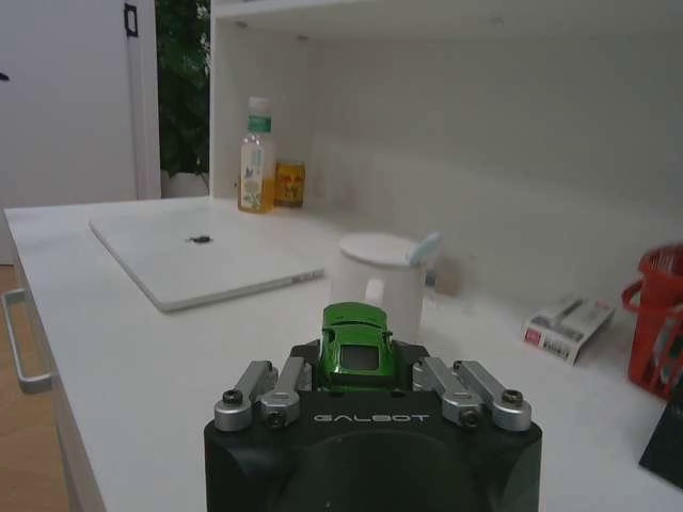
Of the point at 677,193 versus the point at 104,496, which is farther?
the point at 677,193

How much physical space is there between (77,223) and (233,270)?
30.1cm

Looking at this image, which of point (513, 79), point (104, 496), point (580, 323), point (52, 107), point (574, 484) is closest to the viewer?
point (104, 496)

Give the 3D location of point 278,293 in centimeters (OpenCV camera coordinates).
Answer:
(-6.7, 4.0, 48.4)

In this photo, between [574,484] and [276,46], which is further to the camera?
[276,46]

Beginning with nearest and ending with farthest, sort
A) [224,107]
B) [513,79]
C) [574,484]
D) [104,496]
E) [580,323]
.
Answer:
[104,496], [574,484], [580,323], [513,79], [224,107]

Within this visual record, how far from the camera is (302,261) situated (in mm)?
552

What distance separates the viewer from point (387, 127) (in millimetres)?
775

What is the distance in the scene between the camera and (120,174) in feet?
6.662

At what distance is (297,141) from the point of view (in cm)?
92.8

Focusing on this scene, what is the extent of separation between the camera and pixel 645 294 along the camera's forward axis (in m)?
0.367

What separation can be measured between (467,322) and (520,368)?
0.279 ft

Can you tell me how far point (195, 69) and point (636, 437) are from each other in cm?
257.3

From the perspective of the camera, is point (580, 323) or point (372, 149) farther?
point (372, 149)

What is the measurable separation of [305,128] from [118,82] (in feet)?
4.721

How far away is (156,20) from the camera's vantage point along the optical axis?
6.765 feet

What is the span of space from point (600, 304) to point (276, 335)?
15.50 inches

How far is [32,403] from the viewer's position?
1.234 meters

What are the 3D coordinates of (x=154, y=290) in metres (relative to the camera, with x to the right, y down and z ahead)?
(-0.189, 0.033, 0.433)

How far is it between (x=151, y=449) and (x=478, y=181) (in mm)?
570

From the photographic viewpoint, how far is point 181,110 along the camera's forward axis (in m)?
2.457

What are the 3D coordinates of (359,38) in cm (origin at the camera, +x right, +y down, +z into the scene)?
(4.4, -41.2, 77.7)

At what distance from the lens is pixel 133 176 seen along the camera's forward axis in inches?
81.21
